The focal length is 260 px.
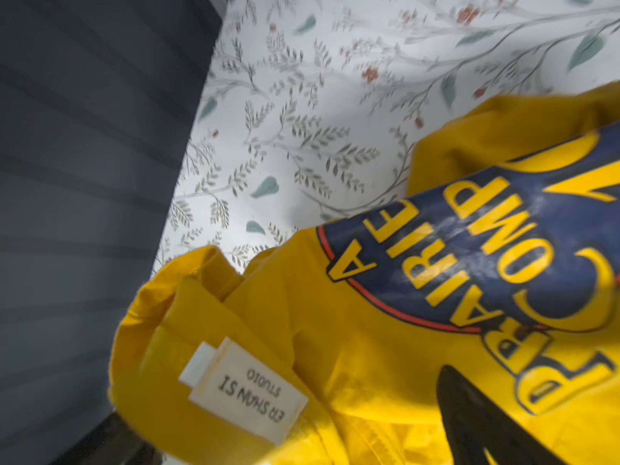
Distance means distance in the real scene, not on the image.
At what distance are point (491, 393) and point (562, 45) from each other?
25.7cm

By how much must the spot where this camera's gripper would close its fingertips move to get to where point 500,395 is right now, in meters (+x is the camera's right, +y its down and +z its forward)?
(0.088, 0.018, 0.024)

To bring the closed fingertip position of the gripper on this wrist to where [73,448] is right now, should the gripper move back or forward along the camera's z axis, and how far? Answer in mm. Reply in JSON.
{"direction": "back", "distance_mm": 33}

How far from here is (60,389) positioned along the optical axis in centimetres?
25.9

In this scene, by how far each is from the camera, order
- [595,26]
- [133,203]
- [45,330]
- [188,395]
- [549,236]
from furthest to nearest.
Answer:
1. [133,203]
2. [45,330]
3. [595,26]
4. [549,236]
5. [188,395]

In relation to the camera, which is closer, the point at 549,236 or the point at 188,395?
the point at 188,395

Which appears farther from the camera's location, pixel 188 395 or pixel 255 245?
pixel 255 245

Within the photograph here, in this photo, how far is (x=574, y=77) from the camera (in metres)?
0.21

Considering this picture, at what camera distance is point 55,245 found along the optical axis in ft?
0.75

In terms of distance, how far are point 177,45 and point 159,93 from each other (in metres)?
0.06

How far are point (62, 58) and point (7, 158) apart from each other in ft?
0.28

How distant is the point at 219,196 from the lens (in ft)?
0.90

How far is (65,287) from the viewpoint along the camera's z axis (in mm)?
245

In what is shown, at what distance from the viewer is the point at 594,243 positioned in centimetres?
10.8

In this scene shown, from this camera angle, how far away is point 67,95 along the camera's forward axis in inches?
8.49

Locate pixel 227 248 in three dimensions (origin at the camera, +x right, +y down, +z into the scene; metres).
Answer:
(-0.085, 0.016, 0.266)

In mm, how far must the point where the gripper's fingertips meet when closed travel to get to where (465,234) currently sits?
89

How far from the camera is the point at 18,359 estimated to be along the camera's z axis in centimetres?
22.0

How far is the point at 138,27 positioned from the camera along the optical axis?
0.851 feet

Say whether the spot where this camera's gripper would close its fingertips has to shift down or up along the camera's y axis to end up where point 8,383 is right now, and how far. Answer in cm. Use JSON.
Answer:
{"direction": "down", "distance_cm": 7.0}

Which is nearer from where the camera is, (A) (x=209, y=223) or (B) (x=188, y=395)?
(B) (x=188, y=395)

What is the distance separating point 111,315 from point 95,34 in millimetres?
264

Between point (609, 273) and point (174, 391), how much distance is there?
16.4cm

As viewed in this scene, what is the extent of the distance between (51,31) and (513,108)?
33.9cm

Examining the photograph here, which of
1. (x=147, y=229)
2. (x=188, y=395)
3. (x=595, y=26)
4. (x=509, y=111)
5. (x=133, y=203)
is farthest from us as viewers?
(x=147, y=229)

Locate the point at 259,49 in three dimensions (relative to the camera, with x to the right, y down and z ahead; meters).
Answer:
(-0.056, -0.188, 0.285)

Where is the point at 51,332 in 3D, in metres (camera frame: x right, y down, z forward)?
(-0.244, 0.088, 0.241)
